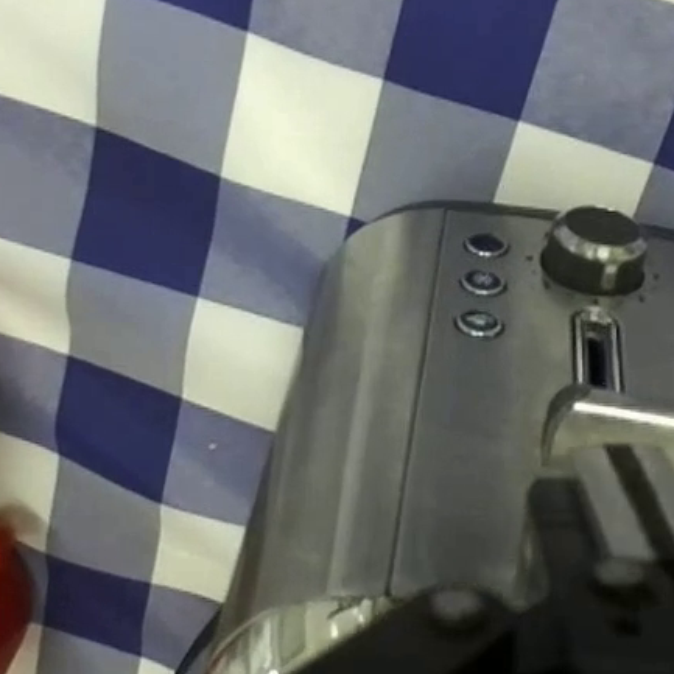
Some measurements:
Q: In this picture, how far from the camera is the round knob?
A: The round knob sits about 27 centimetres away.
